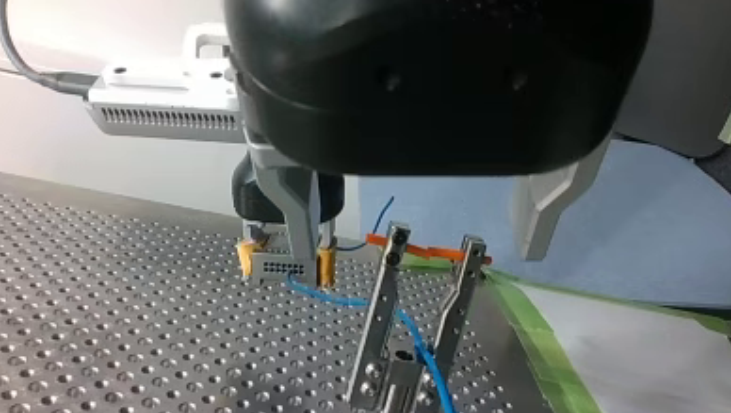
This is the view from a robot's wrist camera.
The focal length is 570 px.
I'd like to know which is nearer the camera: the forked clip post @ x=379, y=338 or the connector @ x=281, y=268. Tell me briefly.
The forked clip post, I think.
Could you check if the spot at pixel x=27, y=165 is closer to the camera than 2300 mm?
yes
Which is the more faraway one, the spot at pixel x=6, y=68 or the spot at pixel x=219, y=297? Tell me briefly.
The farther one is the spot at pixel x=6, y=68.
